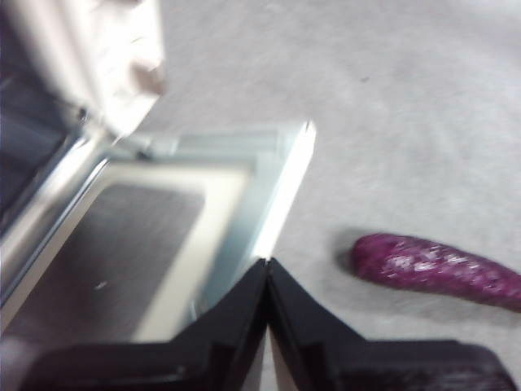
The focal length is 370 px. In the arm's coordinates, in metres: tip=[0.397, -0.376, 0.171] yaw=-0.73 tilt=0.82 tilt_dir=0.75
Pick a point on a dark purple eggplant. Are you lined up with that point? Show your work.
Dark purple eggplant: at (404, 262)
Going straight down, the gripper lands at: (247, 333)
Offset right in the image: about 0.107 m
Offset up in the image: about 0.044 m
Image right, in the arm's axes = (cos(yaw), sin(yaw)) = (cos(-0.73), sin(-0.73)) = (0.745, -0.667)
Image up, in the arm's axes = (-sin(yaw), cos(yaw)) = (0.667, 0.745)
Move = offset right * image right + offset up * image up = 0.107 * (0.745, -0.667) + 0.044 * (0.667, 0.745) = (0.109, -0.039) m
Goal = tip + move = (0.397, -0.376) + (0.109, -0.039) = (0.506, -0.415) m
Length of the move = sqrt(0.109^2 + (-0.039)^2) = 0.116 m
Lined up (within 0.02 m)? 0.116 >= 0.02, so no
